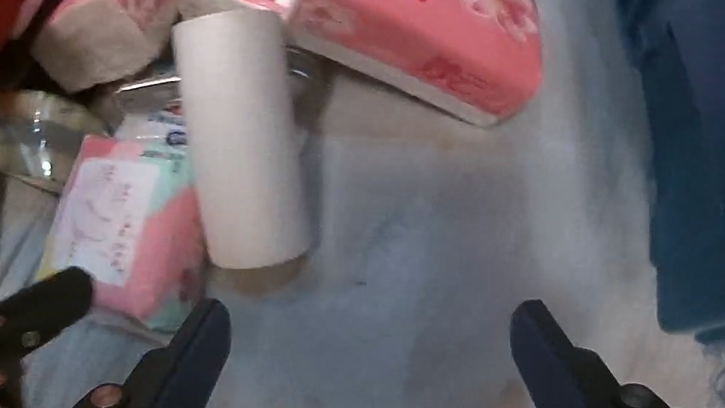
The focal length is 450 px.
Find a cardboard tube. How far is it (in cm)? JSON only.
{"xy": [232, 57], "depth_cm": 15.3}
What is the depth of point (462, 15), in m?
0.176
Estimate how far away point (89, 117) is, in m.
0.219
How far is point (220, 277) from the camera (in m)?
0.200
